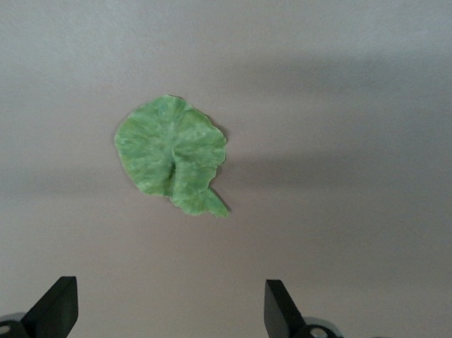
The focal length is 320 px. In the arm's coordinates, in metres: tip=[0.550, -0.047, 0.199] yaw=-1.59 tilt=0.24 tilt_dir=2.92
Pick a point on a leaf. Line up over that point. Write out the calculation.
Leaf: at (171, 148)
Going straight down, the gripper lands at: (190, 174)
Error right in the picture ≈ -0.021 m
Error up in the picture ≈ 0.029 m
Picture right, in the arm's axes = (cos(yaw), sin(yaw)) = (cos(-1.59), sin(-1.59)) = (-0.019, -1.000)
Picture up, in the arm's axes = (-sin(yaw), cos(yaw)) = (1.000, -0.019)
Move = error right · picture right + error up · picture up = -0.021 · (-0.019, -1.000) + 0.029 · (1.000, -0.019) = (0.029, 0.020) m
Target = tip + move = (0.550, -0.047) + (0.029, 0.020) = (0.579, -0.027) m
Distance to move = √(0.029² + 0.020²) = 0.035 m
Already lined up (within 0.02 m)? 0.035 ≥ 0.02, so no
